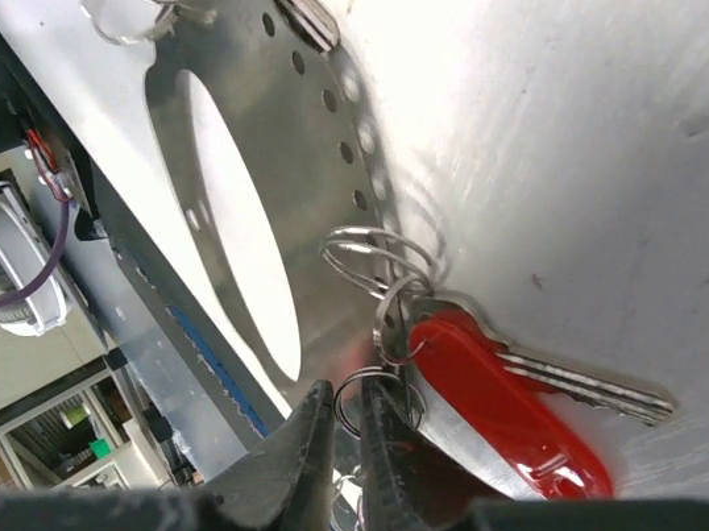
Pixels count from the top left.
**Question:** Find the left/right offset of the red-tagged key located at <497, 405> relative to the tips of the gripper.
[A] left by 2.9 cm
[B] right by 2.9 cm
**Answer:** B

